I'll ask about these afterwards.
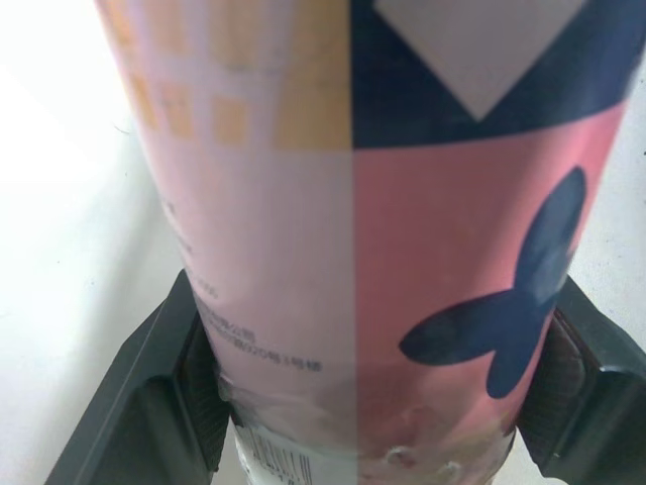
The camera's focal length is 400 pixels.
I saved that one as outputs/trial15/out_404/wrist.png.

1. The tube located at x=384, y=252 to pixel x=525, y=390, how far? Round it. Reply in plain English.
They're about 0.04 m apart.
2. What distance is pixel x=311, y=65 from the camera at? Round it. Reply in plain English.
About 0.04 m from the camera.
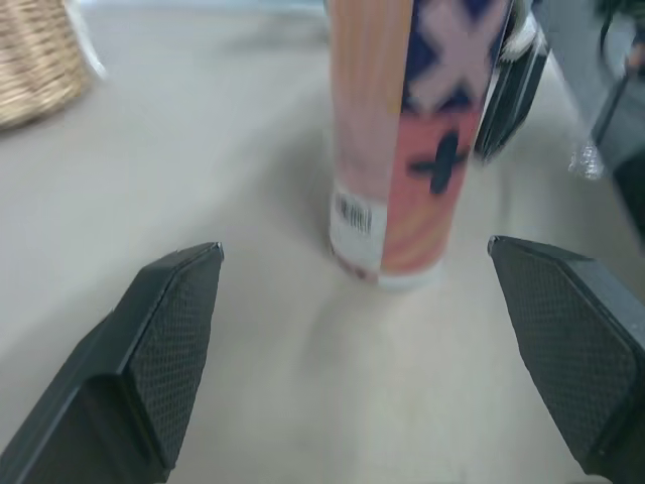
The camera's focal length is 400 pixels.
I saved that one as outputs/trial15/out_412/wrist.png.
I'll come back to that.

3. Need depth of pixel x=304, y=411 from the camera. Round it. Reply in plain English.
Roughly 0.15 m.
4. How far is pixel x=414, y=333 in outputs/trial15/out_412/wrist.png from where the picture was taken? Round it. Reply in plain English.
The camera is 0.18 m from pixel x=414, y=333 in outputs/trial15/out_412/wrist.png.
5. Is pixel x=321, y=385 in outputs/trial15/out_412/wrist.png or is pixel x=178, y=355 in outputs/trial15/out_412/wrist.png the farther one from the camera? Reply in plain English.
Pixel x=321, y=385 in outputs/trial15/out_412/wrist.png is farther.
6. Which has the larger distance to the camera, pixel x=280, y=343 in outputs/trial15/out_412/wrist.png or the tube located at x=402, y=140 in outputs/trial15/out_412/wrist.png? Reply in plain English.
That's pixel x=280, y=343 in outputs/trial15/out_412/wrist.png.
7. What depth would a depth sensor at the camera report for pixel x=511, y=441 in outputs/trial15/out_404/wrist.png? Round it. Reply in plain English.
0.07 m from the camera.
